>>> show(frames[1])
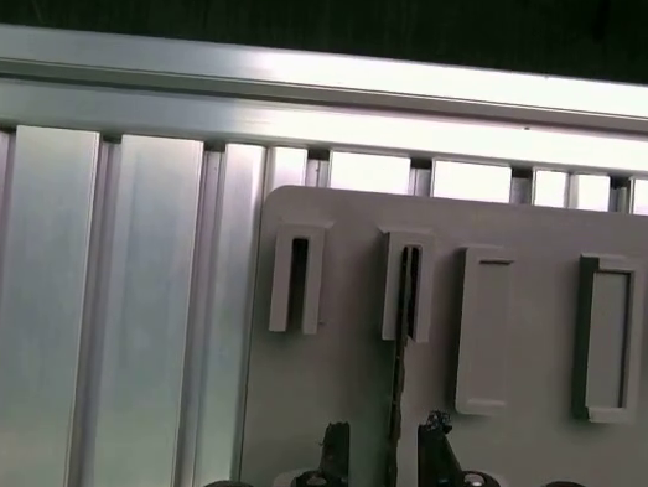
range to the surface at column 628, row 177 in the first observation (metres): 0.187
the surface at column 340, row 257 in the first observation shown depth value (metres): 0.181
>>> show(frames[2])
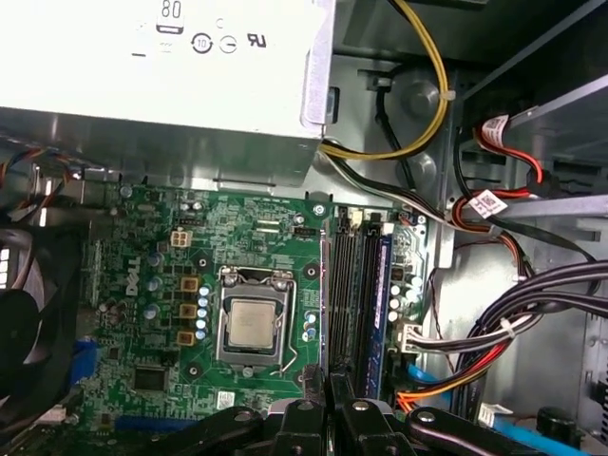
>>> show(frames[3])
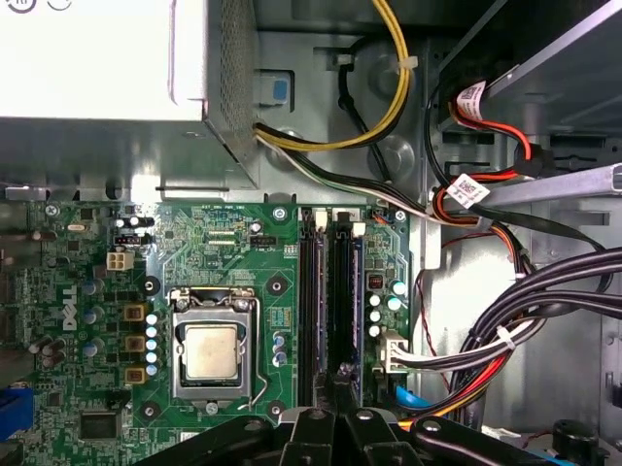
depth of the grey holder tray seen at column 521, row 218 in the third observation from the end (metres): 0.180
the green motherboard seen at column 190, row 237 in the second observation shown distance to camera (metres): 0.258
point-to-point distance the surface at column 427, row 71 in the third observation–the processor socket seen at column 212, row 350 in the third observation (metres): 0.216
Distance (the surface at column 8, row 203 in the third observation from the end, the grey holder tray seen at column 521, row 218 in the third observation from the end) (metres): 0.193
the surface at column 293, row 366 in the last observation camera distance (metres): 0.233
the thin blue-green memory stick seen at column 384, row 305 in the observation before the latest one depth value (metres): 0.245
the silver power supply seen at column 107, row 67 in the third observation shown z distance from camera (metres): 0.087
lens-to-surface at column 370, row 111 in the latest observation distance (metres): 0.244
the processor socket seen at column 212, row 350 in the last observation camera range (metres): 0.225
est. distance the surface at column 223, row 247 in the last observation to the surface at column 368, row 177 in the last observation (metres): 0.100
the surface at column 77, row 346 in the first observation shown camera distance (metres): 0.189
